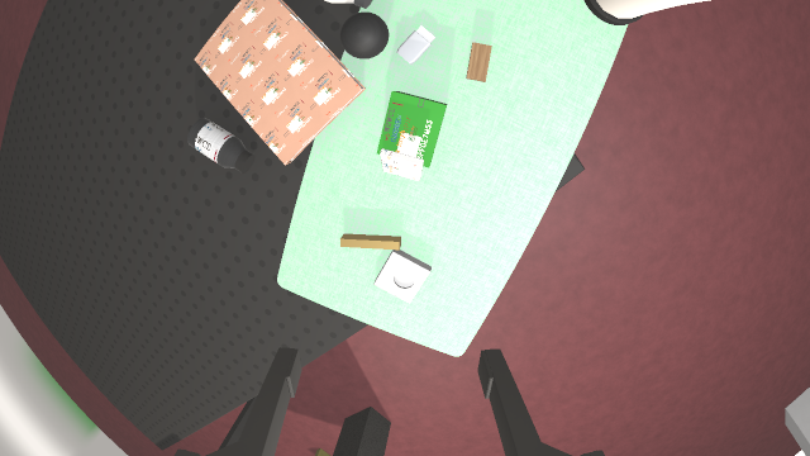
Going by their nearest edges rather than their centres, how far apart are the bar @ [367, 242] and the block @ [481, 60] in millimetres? 222
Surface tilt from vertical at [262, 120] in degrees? 90
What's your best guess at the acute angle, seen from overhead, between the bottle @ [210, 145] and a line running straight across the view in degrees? 31
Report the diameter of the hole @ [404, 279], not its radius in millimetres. 29
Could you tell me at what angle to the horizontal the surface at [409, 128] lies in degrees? 0
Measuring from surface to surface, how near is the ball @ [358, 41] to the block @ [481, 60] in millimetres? 96
